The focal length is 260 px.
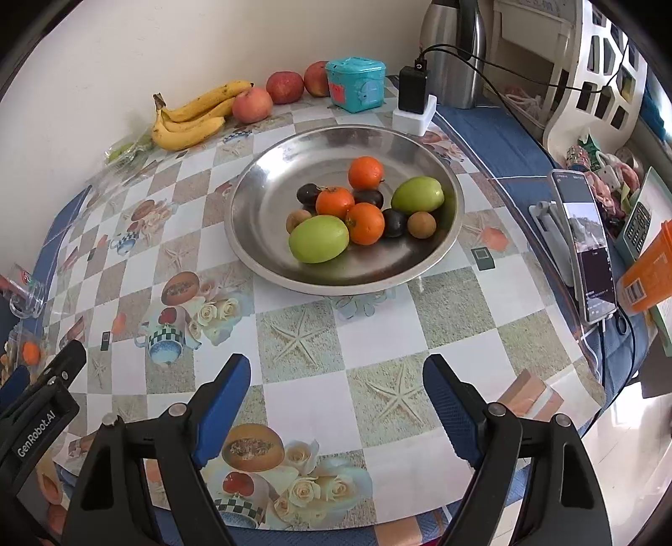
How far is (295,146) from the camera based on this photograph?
11.21 inches

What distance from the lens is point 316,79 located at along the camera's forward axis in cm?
36.1

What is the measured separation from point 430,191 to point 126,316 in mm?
362

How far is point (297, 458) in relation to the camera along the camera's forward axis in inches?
6.25

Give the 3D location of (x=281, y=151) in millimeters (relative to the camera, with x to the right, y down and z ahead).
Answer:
(-65, -168, 279)

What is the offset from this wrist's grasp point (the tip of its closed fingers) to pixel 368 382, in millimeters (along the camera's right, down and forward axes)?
(25, 34, 55)

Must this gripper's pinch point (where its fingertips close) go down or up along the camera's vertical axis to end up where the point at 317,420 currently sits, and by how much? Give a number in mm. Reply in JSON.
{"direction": "down", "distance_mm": 61}

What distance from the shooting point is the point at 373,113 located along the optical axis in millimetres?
352

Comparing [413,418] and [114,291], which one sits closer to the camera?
[413,418]

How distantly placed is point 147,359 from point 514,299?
1.200 ft

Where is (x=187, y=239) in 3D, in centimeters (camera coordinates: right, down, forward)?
(-17.7, -6.0, 27.0)

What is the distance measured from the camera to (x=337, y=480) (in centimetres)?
14.8

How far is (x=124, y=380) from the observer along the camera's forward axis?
19.9 cm

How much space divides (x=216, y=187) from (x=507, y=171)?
1.316 feet

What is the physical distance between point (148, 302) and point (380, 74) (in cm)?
45.8

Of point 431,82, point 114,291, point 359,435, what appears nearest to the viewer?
point 359,435

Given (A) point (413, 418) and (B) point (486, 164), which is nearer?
(A) point (413, 418)

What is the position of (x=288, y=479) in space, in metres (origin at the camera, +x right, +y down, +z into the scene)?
(-0.034, 0.141, 0.150)

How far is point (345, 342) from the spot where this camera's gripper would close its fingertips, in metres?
0.07

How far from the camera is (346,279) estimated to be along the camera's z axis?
0.22 metres

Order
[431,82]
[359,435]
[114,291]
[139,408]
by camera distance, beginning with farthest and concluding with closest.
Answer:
[431,82], [114,291], [139,408], [359,435]

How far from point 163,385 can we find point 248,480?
12.1cm

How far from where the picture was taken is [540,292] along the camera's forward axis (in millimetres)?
195

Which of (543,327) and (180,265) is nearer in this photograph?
(543,327)

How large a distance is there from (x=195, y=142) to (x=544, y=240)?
1.853 ft

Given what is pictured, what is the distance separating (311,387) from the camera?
0.612 ft

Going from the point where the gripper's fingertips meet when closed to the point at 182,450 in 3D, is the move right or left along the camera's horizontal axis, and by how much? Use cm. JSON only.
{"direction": "left", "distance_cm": 4.3}
